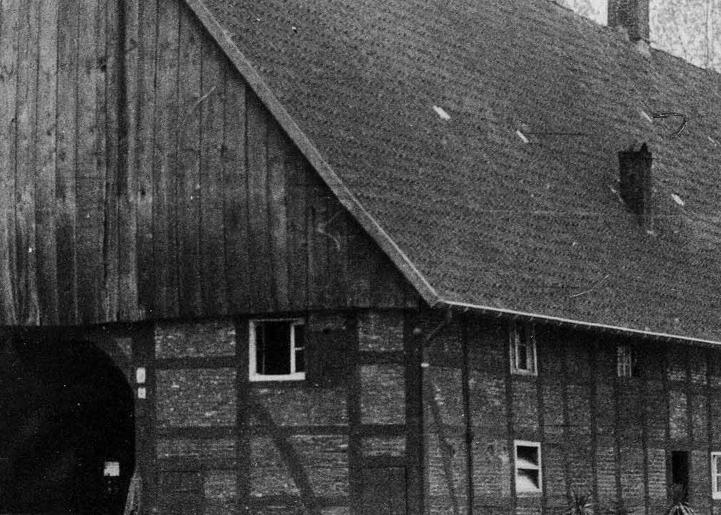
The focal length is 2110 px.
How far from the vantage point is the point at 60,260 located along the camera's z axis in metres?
29.0

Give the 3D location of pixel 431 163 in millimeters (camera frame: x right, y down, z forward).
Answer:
(1009, -1333, 29965)

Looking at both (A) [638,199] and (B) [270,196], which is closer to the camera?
(B) [270,196]

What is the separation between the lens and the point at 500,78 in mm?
35501

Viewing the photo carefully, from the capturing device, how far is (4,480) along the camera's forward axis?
103 feet

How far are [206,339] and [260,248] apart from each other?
1509mm

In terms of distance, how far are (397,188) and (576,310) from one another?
357 cm

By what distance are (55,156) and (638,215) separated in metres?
11.0

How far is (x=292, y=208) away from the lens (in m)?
27.4

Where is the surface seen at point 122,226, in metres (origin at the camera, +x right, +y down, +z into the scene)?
(-3.23, -0.42, 28.63)

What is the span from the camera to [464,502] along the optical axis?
27853 mm

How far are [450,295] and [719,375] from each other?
9988mm

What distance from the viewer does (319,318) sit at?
1082 inches

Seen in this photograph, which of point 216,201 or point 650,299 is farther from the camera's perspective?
point 650,299

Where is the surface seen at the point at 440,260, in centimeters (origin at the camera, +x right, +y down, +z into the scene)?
(105, 4, 2767)

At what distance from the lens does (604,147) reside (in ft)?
122

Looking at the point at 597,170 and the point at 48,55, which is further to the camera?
the point at 597,170

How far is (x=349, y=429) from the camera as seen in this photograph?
27.3 meters

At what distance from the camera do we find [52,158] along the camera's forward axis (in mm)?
29147

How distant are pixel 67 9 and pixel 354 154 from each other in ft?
15.2

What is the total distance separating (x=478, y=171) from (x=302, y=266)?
4.84 metres
